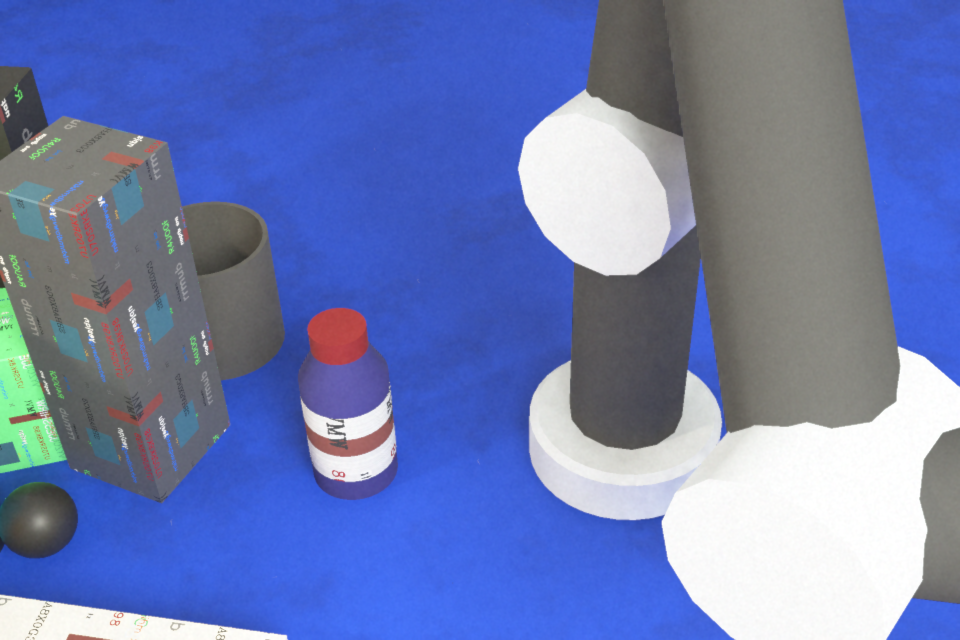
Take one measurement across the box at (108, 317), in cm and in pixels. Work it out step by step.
Physical size ≈ 21.2 cm
Opposite edges: (63, 116), (149, 498)
Size in the image = √((149 − 63)² + (498 − 116)²) = 392 px
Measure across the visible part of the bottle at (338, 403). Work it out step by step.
Physical size ≈ 4.7 cm
Opposite edges: (302, 408), (391, 398)
Size in the image = √((391 − 302)² + (408 − 398)²) = 90 px
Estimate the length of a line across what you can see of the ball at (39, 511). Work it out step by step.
Physical size ≈ 3.8 cm
Opposite edges: (39, 482), (39, 557)
Size in the image = 557 − 482 = 75 px
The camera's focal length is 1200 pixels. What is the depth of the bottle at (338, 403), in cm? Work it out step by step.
Depth = focal length × physical size ÷ size in the image = 1200 × 4.7 ÷ 90 = 62.7 cm
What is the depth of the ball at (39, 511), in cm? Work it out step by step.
Depth = focal length × physical size ÷ size in the image = 1200 × 3.8 ÷ 75 = 60.8 cm
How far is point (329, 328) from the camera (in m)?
0.612
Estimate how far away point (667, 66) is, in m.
0.489
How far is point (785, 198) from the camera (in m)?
0.398
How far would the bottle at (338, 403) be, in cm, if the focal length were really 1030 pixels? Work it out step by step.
Depth = focal length × physical size ÷ size in the image = 1030 × 4.7 ÷ 90 = 53.8 cm
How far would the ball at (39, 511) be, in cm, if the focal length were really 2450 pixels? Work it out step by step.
Depth = focal length × physical size ÷ size in the image = 2450 × 3.8 ÷ 75 = 124.1 cm
